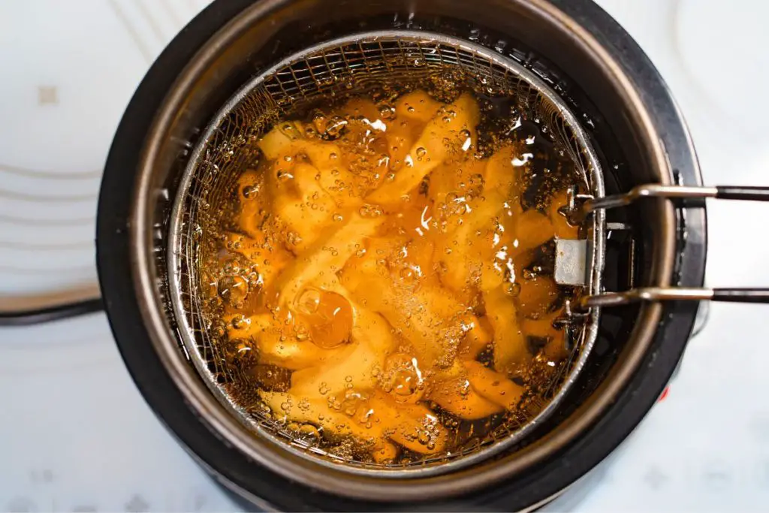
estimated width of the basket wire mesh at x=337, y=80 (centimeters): 15.6
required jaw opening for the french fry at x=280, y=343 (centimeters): 1.5
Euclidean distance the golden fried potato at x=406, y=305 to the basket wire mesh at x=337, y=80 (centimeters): 8.7
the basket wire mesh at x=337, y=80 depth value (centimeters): 34.1
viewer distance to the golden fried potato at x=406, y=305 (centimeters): 32.8
